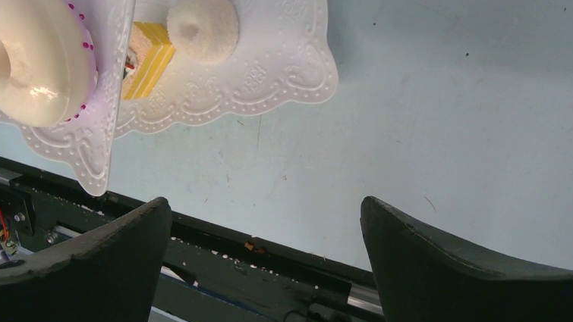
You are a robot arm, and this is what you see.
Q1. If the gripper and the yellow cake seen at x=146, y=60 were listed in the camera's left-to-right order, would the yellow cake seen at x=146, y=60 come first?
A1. yes

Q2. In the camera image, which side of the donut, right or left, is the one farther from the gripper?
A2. left

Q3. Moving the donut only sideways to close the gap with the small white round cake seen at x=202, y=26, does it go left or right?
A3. right

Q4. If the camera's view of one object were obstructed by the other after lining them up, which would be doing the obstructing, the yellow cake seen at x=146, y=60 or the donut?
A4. the donut

